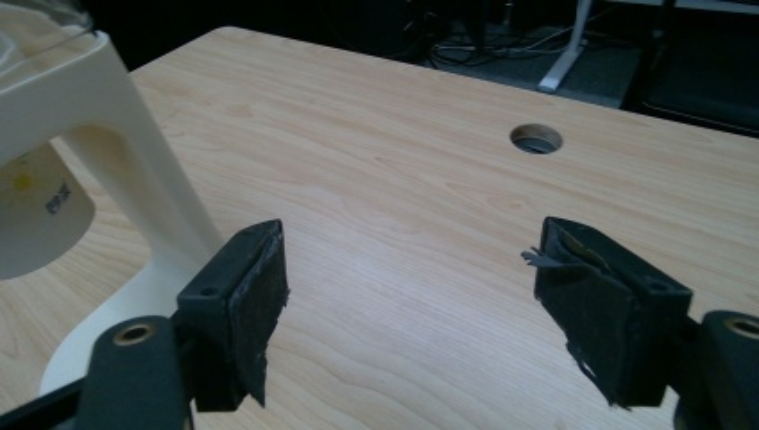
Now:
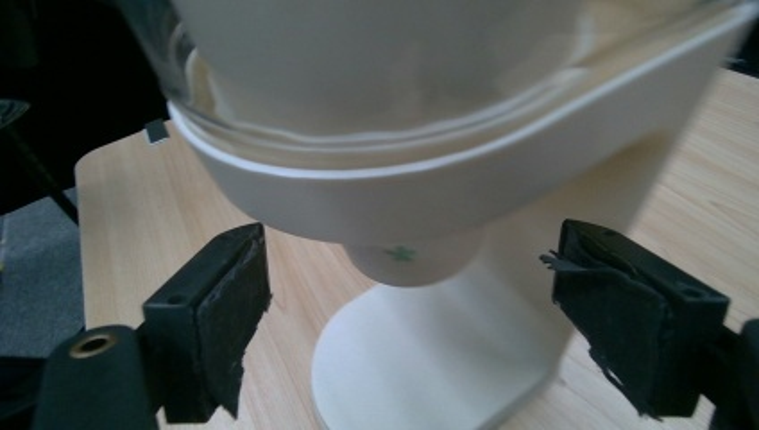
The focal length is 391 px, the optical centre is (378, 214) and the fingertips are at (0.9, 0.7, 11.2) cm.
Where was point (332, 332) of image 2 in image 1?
[64, 353]
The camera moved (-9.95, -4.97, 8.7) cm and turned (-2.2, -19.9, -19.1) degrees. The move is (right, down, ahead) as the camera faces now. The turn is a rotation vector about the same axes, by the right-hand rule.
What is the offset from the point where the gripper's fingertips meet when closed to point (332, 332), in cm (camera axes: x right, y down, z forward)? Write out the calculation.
Same point in image 1: (64, 353)
Lens distortion: small
Without the rotation = (64, 353) rotated by (2.2, 19.9, 19.1) degrees = (225, 243)
Shift in x = 225 - 332 = -107 px
Pixels from centre = 225 - 378 = -153 px
Depth = (focal length * move right - pixels from centre * move ahead) / shift = (391 * (-9.95) - (-153) * 8.7) / (-107) = (-3890.45 - (-1331.1)) / (-107) = -2559.35 / (-107) = 23.9 cm
Right of the camera = (x - centre x) * depth / focal length = (332 - 378) * 23.9 / 391 = -2.8 cm
Down from the camera = (y - centre y) * depth / focal length = (332 - 214) * 23.9 / 391 = 7.2 cm
From the fingertips = (right, down, depth) - fingertips = (-2.8, 7.2, 23.9) - (0.9, 0.7, 11.2) = (-3.7, 6.5, 12.7) cm
Would closing now pinch that exact spot? no
